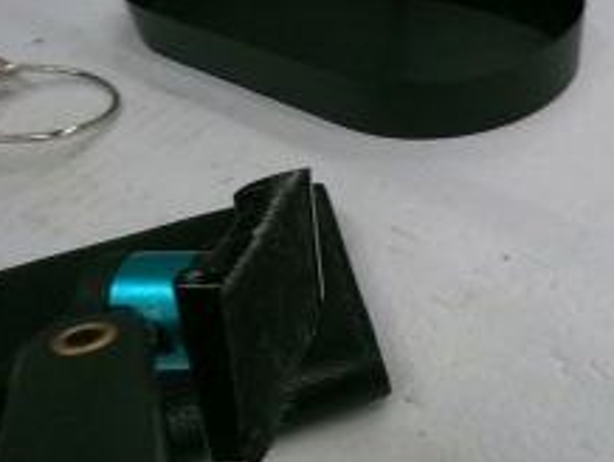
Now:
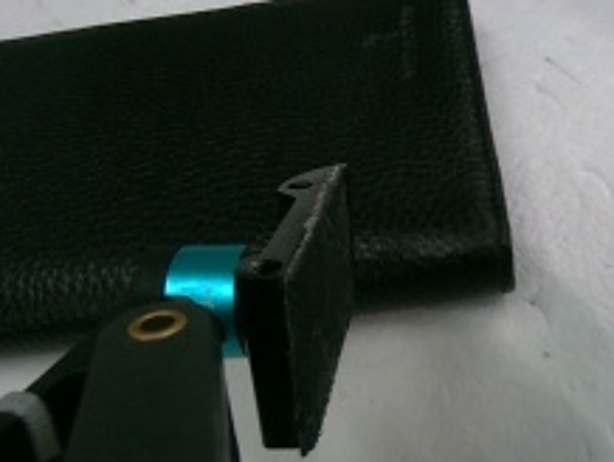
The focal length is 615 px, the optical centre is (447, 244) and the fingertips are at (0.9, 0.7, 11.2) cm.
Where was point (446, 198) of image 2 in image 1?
[333, 337]
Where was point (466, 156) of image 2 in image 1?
[343, 306]
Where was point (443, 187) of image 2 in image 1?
[330, 330]
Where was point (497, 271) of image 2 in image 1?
[378, 381]
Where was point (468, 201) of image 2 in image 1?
[350, 336]
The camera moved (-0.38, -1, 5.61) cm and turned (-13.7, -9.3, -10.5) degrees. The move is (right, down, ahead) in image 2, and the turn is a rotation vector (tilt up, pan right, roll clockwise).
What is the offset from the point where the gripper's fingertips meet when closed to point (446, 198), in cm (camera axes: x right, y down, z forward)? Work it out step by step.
In image 1: (333, 337)
Lens distortion: small, but the parallax is too slight for a reliable depth
Depth by eye ≈ 11.7 cm
Right of the camera = (x - centre x) · depth / focal length = (446 - 447) · 11.7 / 615 = 0.0 cm
Down from the camera = (y - centre y) · depth / focal length = (198 - 244) · 11.7 / 615 = -0.9 cm
From the fingertips = (right, down, depth) - fingertips = (0.0, -0.9, 11.7) - (0.9, 0.7, 11.2) = (-0.9, -1.6, 0.5) cm
Would closing now pinch that exact spot? maybe
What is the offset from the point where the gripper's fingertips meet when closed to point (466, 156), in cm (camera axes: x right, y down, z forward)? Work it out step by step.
In image 1: (343, 306)
Lens distortion: small
Without the rotation = (343, 306) rotated by (13.7, 9.3, 10.5) degrees = (447, 148)
Parallax in x = 447 - 466 = -19 px
Pixels from centre = 447 - 447 = 0 px
Depth = (focal length · move right - pixels from centre · move ahead) / parallax = (615 · (-0.38) - 0 · 5.61) / (-19) = (-233.7 - 0) / (-19) = -233.7 / (-19) = 12.3 cm
Right of the camera = (x - centre x) · depth / focal length = (466 - 447) · 12.3 / 615 = 0.4 cm
Down from the camera = (y - centre y) · depth / focal length = (156 - 244) · 12.3 / 615 = -1.8 cm
From the fingertips = (right, down, depth) - fingertips = (0.4, -1.8, 12.3) - (0.9, 0.7, 11.2) = (-0.5, -2.5, 1.1) cm
Would closing now pinch that exact spot? no
